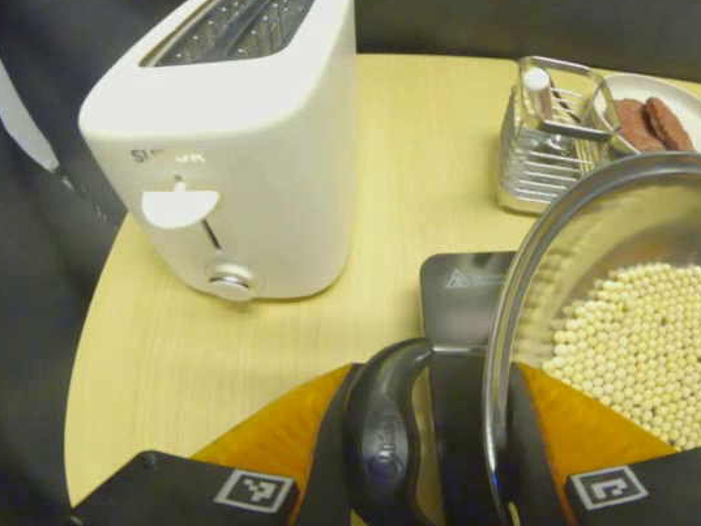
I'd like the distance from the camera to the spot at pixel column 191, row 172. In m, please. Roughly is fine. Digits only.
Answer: 0.18
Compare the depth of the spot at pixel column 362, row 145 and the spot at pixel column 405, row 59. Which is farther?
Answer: spot at pixel column 405, row 59
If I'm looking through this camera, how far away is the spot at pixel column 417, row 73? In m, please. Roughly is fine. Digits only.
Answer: 0.47
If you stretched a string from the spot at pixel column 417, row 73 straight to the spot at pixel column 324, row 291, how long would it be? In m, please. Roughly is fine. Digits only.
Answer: 0.34
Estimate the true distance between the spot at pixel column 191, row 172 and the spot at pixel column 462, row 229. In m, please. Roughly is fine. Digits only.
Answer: 0.23
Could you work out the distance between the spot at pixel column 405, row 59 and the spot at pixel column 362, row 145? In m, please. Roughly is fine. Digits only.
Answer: 0.20
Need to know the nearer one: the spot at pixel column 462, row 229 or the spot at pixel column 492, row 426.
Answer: spot at pixel column 492, row 426
